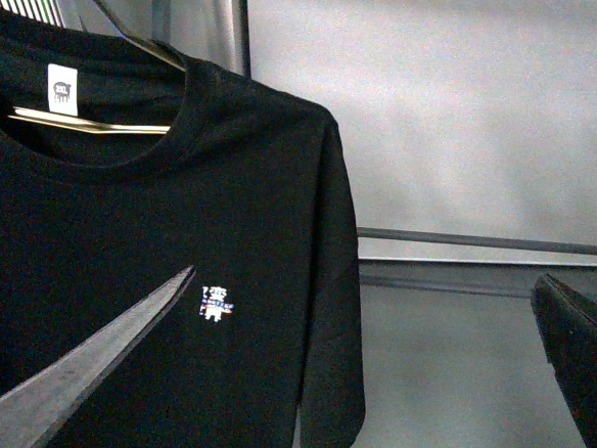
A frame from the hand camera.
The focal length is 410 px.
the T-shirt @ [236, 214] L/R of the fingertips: left
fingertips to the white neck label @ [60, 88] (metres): 0.276
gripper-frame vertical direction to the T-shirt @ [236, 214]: down
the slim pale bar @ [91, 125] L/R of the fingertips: left
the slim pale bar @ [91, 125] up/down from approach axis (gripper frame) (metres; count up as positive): -0.024
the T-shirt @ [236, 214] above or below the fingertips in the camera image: above
